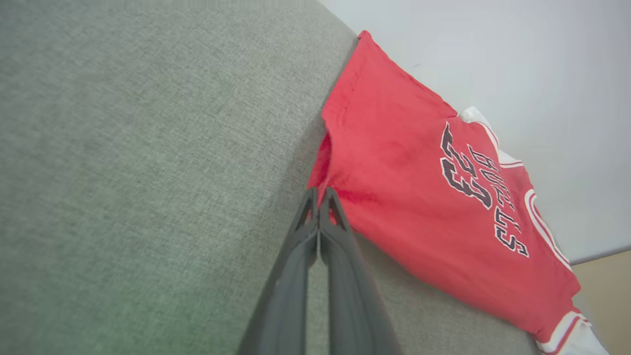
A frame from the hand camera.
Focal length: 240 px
Query: What distance separates the surface at x=160, y=327 from the camera? Answer in inches. Roughly is fine. Leave out the unit.
Result: 3
Query: Kindly provide the distance between the surface at x=377, y=143 and the surface at x=160, y=327. Answer in inches. Roughly is fine. Leave out the unit.
Result: 7
Query: Report the depth difference of the surface at x=333, y=22 with respect to the surface at x=377, y=143. Answer in inches. Roughly is fine. Leave out the unit.
Result: 4
Query: the surface at x=192, y=310 vs the surface at x=516, y=88, which is further away
Result: surface at x=516, y=88
Query: What is the distance between the camera and the surface at x=59, y=330? Answer in inches. Roughly is fine. Leave out the unit.
Result: 3
